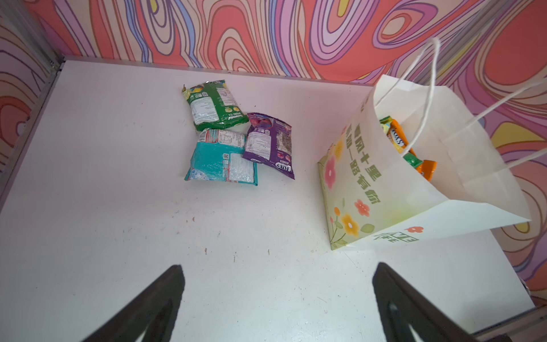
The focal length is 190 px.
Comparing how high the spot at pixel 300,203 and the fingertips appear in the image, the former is higher.
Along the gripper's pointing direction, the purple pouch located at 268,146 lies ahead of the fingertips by 356 mm.
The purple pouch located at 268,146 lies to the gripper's left.
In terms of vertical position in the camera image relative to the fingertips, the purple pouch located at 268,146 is further up.
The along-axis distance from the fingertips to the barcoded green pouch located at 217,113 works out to 418 mm.
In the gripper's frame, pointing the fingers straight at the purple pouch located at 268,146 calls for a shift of 13 mm to the left and 71 mm down.
